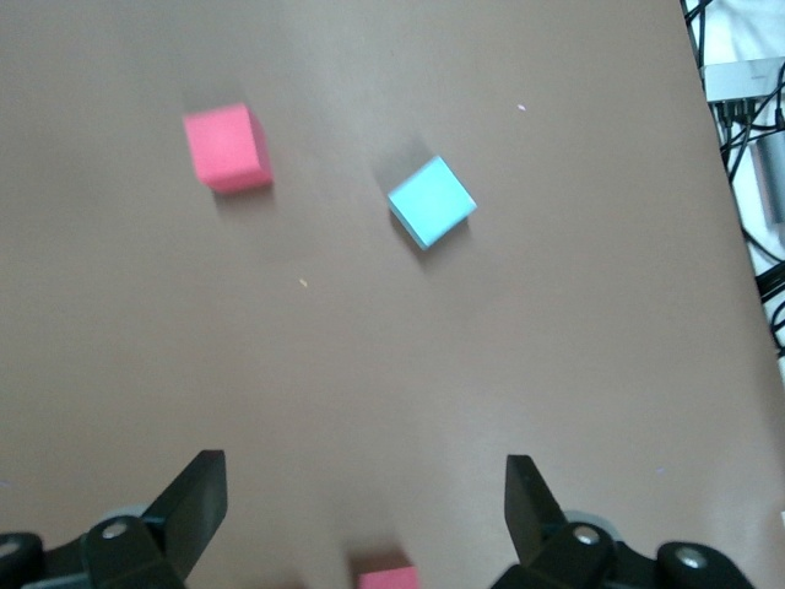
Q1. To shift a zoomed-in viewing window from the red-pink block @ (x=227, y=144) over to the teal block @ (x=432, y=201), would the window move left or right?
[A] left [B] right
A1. B

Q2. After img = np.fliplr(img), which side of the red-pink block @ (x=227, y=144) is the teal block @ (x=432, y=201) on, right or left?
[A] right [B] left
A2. B

